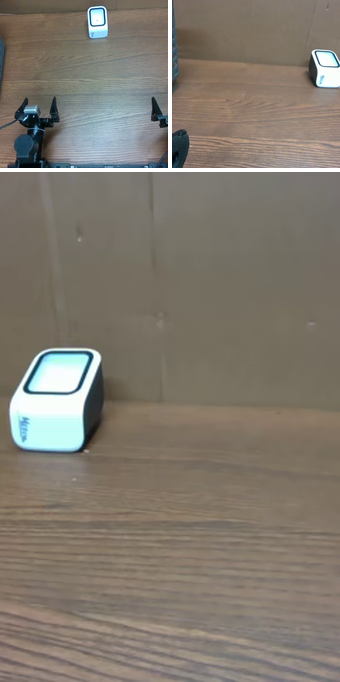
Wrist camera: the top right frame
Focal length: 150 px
Q: How far to go forward till I'm level with the scanner at (327, 68) in m?
A: Roughly 0.37 metres ahead of the tips.
Q: The scanner at (327, 68) on the left side of the tool? Return a boolean.
A: false
